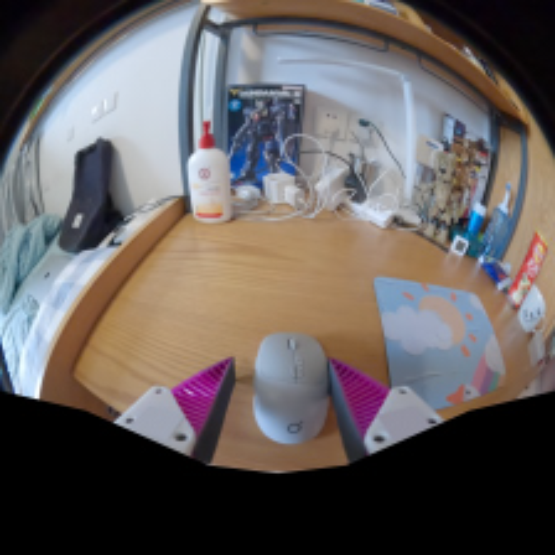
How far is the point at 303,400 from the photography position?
4.91 inches

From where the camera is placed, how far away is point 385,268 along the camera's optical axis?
331 mm

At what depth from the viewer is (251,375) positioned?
193 mm

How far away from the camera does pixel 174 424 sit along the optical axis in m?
0.067

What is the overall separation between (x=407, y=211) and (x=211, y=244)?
49.1 centimetres

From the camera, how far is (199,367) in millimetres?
193

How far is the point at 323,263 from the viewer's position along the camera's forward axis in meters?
0.330

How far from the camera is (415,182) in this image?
1.625 ft

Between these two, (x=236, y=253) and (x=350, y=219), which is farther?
(x=350, y=219)

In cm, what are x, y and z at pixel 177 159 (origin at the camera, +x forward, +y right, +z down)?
(57.1, -32.6, -37.9)

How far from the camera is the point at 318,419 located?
0.134 metres

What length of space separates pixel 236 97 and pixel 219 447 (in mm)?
621

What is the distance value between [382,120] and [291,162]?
0.975 ft

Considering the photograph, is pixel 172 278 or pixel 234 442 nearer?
pixel 234 442

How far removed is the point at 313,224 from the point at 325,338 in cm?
26.4

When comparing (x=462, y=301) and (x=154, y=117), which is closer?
(x=462, y=301)

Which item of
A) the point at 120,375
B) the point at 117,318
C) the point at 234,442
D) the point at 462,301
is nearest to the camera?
the point at 234,442

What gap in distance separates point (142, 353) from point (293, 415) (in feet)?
0.577

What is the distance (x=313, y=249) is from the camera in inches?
14.12

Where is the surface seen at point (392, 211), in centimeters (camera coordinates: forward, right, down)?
(41.0, 24.9, -14.1)

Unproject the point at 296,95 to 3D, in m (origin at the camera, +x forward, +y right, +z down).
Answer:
(0.362, 0.041, -0.416)

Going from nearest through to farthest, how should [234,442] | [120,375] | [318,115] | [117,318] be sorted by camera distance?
[234,442]
[120,375]
[117,318]
[318,115]

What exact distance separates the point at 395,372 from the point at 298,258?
0.216m
